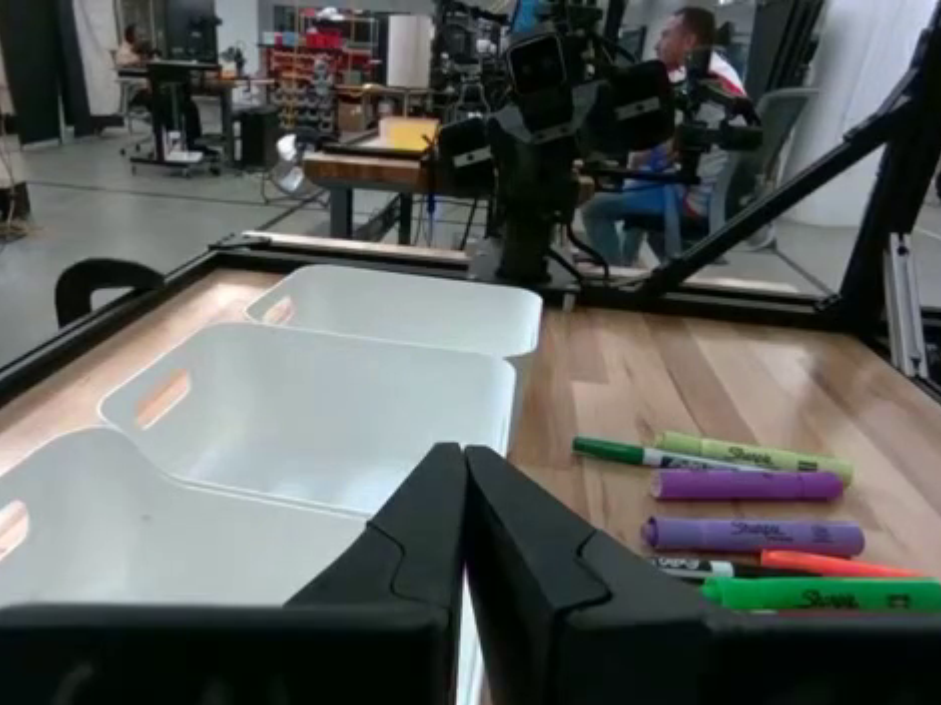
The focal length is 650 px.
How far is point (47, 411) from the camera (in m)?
0.455
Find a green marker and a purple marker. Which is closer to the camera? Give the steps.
Green marker: pixel (745, 593), depth ≈ 31.3 cm
Purple marker: pixel (697, 533), depth ≈ 35.3 cm
Depths: 31.3 < 35.3
Answer: green marker
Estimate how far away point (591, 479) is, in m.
0.416
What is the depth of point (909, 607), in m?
0.309
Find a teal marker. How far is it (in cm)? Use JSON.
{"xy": [591, 447], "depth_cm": 43.9}
